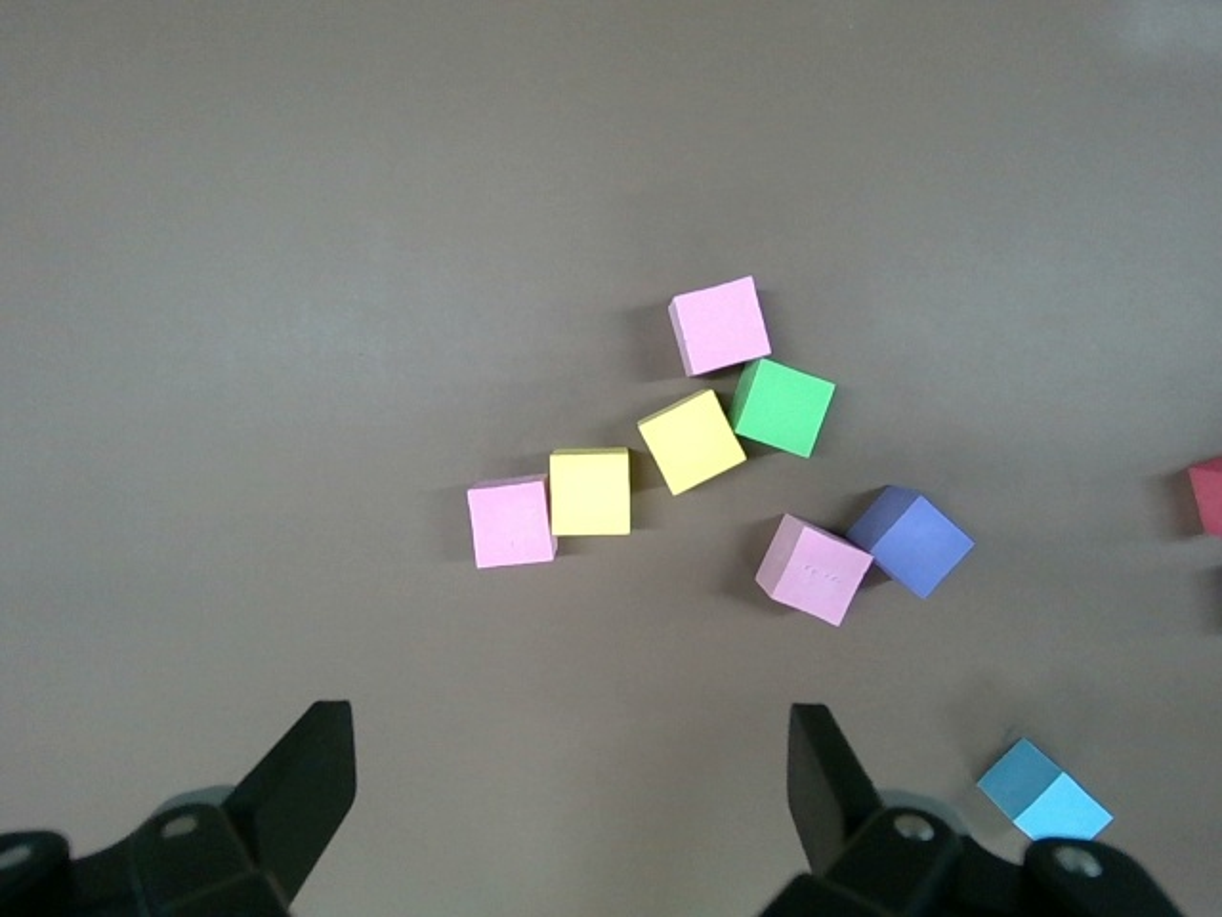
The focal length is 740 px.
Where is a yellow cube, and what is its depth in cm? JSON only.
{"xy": [690, 438], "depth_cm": 56.3}
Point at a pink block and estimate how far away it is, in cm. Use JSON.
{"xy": [718, 319], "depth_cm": 55.2}
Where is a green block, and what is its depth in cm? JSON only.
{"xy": [783, 402], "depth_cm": 56.0}
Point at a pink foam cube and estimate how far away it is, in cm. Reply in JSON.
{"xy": [510, 526], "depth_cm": 56.8}
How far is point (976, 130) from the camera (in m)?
0.600
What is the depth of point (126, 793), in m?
0.645
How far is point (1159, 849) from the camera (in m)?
0.670
